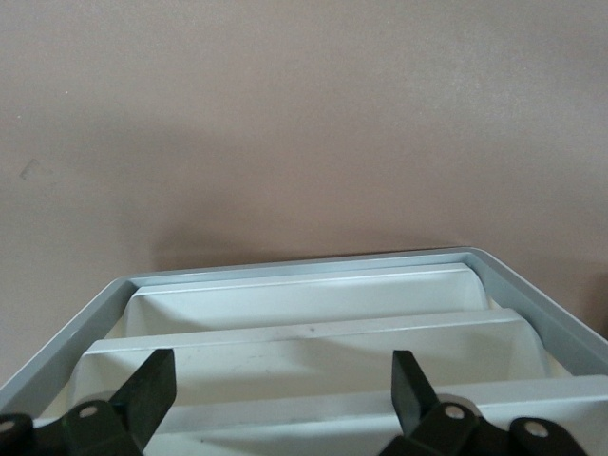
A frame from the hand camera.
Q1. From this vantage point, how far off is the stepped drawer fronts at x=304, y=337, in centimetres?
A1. 20.4cm.

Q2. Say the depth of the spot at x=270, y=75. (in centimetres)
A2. 25.0cm.

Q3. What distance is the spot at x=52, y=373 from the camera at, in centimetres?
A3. 19.0cm.

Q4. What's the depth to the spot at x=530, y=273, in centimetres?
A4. 29.4cm.

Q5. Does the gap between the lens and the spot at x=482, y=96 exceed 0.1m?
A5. Yep.

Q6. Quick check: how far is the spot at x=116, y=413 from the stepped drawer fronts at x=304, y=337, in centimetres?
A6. 11.4cm.

